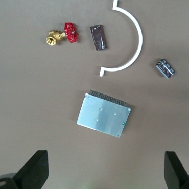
The distance from the gripper fingertips to the grey box near (104, 114) is what? Give it in centimeters. No need to be exact. Reply in plain English. Answer: The distance from the fingertips to the grey box near (104, 114) is 39 cm.
